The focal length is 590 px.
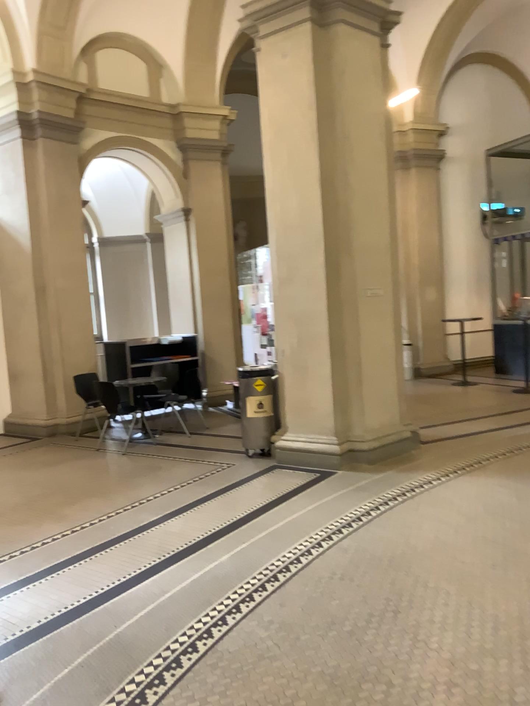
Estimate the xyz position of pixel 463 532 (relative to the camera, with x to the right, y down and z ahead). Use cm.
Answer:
(124, 114, 370)

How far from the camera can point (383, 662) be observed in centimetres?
244

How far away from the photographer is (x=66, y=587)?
10.9ft

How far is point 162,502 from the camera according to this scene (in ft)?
15.4

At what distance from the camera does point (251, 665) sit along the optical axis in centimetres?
248

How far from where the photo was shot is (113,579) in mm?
3381

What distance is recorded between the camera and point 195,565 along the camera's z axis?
350 centimetres

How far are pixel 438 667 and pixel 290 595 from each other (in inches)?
34.4

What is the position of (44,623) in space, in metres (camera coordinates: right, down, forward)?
(-1.10, 1.35, 2.93)

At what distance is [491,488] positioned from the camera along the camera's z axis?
447cm

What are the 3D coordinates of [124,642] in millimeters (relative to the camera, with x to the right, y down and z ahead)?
(-651, 1339, 2715)

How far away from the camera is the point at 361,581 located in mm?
3141

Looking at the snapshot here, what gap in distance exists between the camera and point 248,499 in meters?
4.64

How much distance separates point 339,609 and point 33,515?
2742mm
